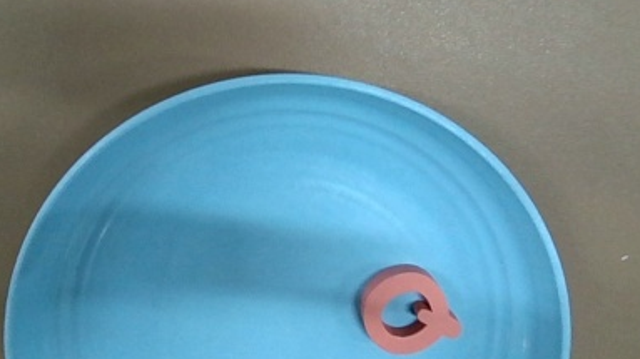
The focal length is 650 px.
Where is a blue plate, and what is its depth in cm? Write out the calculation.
Pixel: (167, 291)
Edges: (5, 308), (568, 308)
Size in pixels = 568 − 5 = 563 px
True size ≈ 19.4 cm
Distance from the camera = focal length × true size / size in pixels = 650 × 19.4 / 563 = 22.4 cm
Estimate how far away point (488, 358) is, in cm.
24.4
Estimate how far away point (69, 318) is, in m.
0.235
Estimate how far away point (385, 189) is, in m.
0.235
